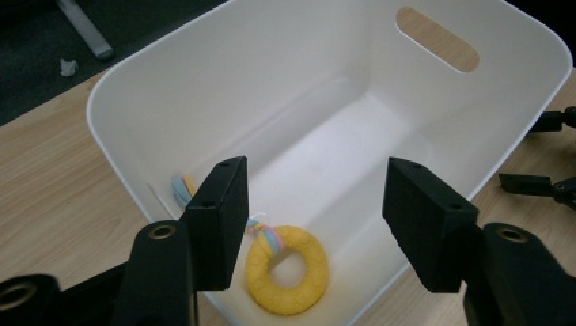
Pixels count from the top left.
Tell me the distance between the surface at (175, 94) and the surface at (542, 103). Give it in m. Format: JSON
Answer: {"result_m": 0.234}
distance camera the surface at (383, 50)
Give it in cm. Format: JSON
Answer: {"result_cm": 30.1}
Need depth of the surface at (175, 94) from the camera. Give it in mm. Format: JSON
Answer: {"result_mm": 214}
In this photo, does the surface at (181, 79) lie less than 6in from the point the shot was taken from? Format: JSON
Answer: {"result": false}
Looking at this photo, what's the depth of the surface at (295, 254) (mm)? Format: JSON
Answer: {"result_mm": 262}
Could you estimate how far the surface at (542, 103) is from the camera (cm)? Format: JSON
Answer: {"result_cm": 17.0}
